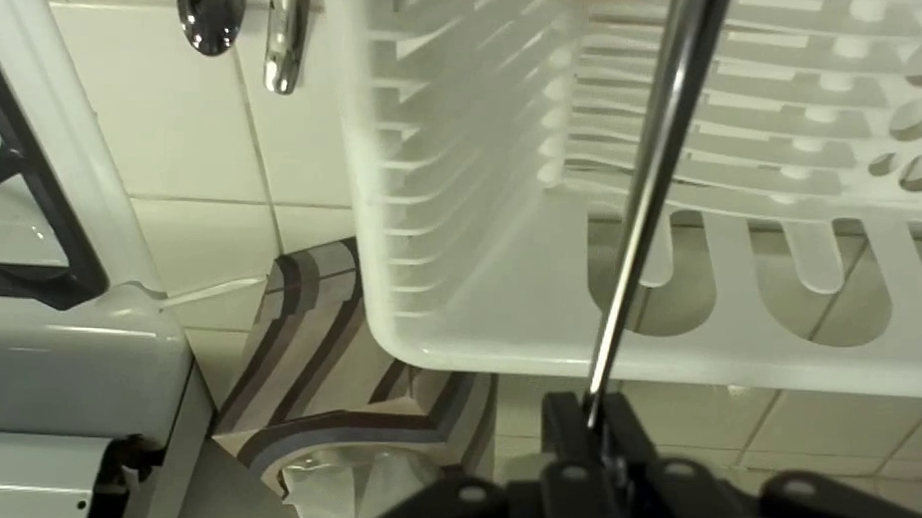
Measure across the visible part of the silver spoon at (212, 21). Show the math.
True size ~ 2.5 cm
Edges: (181, 21), (241, 21)
Apparent size = 241 - 181 = 60 px
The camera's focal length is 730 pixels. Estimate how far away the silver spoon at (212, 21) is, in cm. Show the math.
Depth = focal length * true size / apparent size = 730 * 2.5 / 60 = 30.4 cm
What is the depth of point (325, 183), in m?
0.410
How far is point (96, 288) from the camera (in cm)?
49.5
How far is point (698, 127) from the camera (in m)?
0.344
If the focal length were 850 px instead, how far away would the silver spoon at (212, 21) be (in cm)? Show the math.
Depth = focal length * true size / apparent size = 850 * 2.5 / 60 = 35.4 cm
